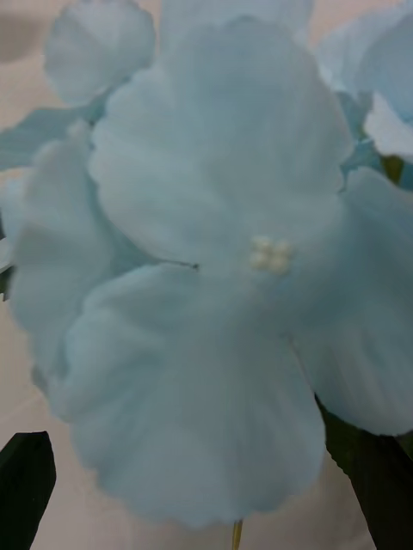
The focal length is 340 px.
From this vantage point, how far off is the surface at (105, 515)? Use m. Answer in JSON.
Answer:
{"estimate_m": 0.145}
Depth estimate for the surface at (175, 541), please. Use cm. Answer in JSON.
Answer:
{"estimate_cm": 14.7}
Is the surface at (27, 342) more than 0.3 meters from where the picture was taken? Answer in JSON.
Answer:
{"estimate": false}
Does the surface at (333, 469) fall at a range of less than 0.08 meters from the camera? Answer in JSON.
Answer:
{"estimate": false}
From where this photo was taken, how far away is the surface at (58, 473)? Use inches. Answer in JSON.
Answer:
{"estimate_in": 5.7}
